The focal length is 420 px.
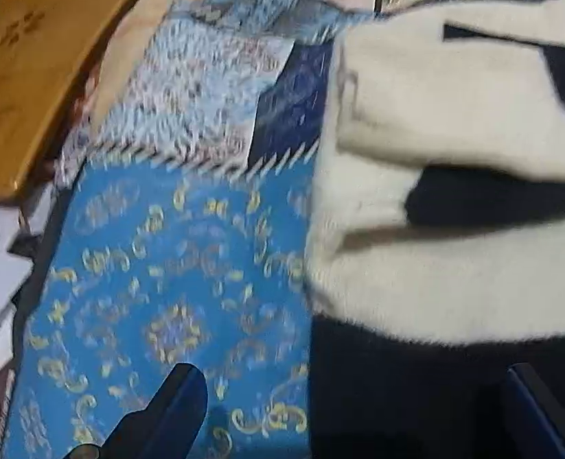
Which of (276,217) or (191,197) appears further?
(191,197)

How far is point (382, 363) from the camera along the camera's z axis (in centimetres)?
13.4

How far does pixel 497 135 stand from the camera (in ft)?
0.535

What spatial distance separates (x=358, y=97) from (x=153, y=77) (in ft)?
0.537

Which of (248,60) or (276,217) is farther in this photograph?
(248,60)

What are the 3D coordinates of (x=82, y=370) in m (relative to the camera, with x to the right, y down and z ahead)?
(-0.104, 0.068, 0.188)

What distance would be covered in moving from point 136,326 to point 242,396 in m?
0.072

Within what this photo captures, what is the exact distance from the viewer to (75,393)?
0.179 metres

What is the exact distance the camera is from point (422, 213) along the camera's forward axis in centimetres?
15.7

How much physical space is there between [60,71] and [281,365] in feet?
1.373

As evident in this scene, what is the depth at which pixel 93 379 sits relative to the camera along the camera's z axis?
18.5 cm

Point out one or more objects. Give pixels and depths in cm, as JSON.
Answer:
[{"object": "quilt", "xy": [160, 296], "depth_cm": 20.9}]

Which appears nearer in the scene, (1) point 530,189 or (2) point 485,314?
(2) point 485,314

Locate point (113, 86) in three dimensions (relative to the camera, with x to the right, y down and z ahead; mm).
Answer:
(-147, -122, 327)

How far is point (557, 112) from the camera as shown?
169 mm

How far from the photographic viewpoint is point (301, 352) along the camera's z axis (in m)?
0.164

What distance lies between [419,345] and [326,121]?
11.7cm

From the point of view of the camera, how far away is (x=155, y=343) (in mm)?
193
